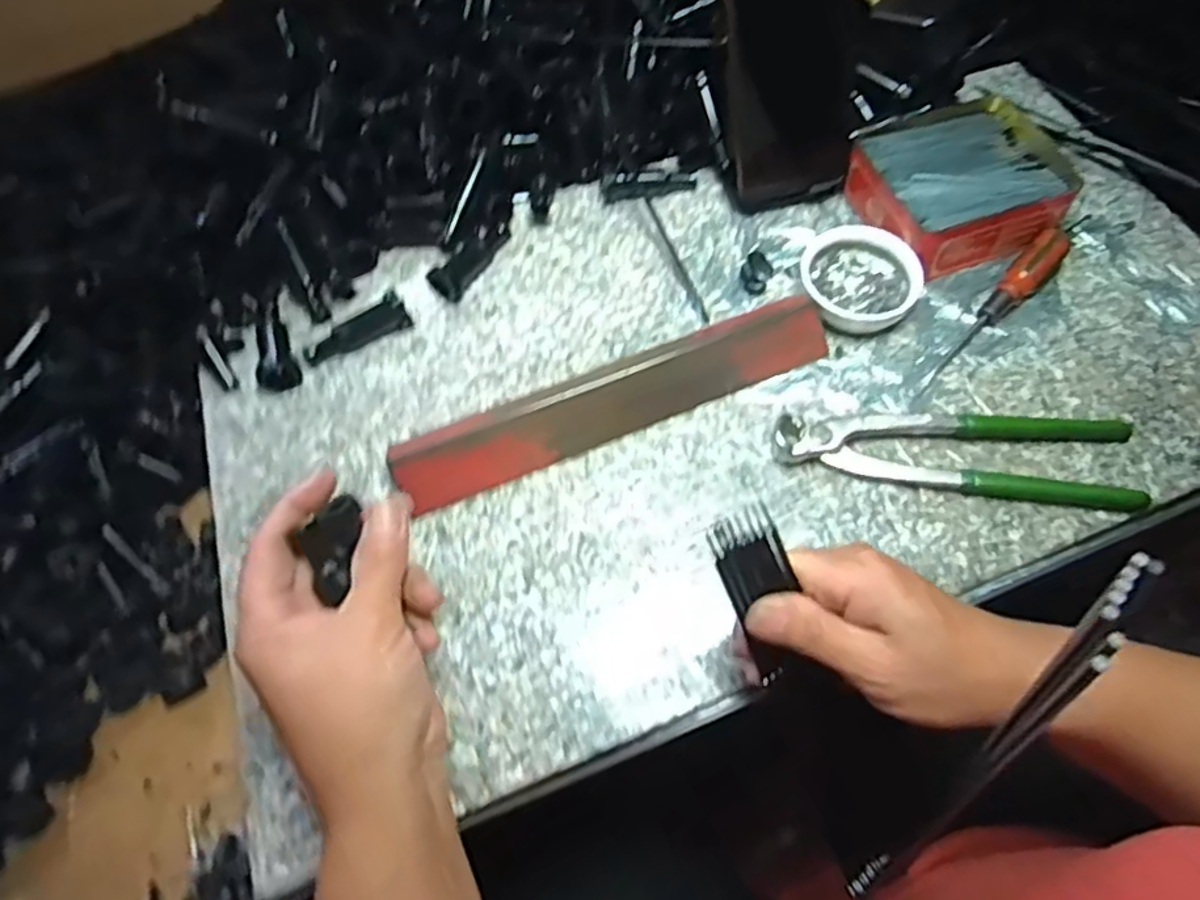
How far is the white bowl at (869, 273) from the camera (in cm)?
48.7
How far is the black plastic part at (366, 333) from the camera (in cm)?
46.9
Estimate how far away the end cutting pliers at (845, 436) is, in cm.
42.1
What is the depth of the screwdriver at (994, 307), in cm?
47.7
